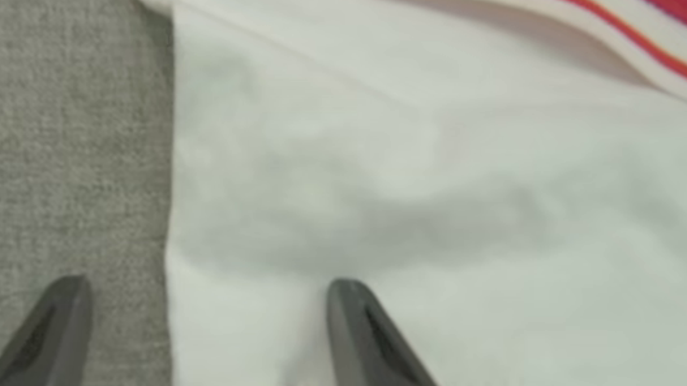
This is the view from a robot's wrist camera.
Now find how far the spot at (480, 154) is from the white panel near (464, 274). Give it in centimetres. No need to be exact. 2 centimetres or so.
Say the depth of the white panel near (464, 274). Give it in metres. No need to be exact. Roughly 0.11 metres from the viewpoint.
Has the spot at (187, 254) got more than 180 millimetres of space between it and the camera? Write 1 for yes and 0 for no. 0
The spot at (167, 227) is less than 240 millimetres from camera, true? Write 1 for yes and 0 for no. 1
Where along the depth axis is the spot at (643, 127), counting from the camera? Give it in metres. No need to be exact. Looks like 0.13 metres.
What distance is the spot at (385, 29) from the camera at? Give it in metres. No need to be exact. The depth is 0.13 metres.
